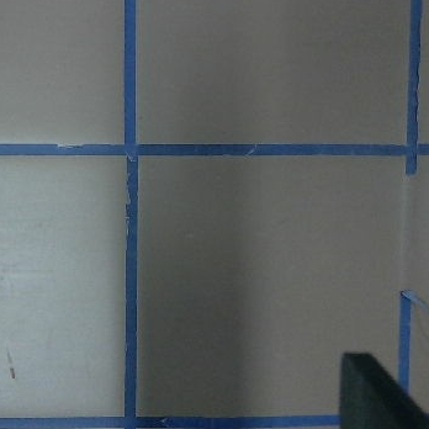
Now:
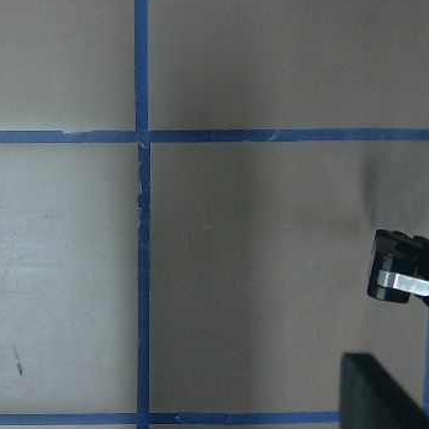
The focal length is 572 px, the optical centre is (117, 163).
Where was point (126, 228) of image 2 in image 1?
[115, 236]
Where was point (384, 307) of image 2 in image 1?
[359, 314]
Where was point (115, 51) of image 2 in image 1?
[106, 71]
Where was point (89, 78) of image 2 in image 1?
[82, 96]
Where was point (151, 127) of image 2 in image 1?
[138, 141]
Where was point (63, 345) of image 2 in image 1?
[55, 349]
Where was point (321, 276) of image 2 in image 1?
[298, 283]
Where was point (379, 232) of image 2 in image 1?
moved
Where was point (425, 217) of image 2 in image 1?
[394, 227]
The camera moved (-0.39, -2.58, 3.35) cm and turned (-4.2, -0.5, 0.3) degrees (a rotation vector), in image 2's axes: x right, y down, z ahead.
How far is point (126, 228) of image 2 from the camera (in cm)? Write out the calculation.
Same point in image 1: (115, 236)
Lens distortion: small
Without the rotation = (115, 236) rotated by (4.2, 0.5, -0.3) degrees = (120, 194)
Shift in y = 194 - 228 = -34 px
Pixels from centre = 194 - 163 = 31 px
Depth = (focal length × move down - pixels from centre × move ahead) / shift = (572 × (-2.58) - 31 × 3.35) / (-34) = (-1475.76 - 103.85) / (-34) = -1579.61 / (-34) = 46.5 cm
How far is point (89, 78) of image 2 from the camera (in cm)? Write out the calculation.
Same point in image 1: (82, 96)
Lens distortion: small
Without the rotation = (82, 96) rotated by (4.2, 0.5, -0.3) degrees = (86, 53)
Shift in y = 53 - 78 = -25 px
Pixels from centre = 53 - 163 = -110 px
Depth = (focal length × move down - pixels from centre × move ahead) / shift = (572 × (-2.58) - (-110) × 3.35) / (-25) = (-1475.76 - (-368.5)) / (-25) = -1107.26 / (-25) = 44.3 cm
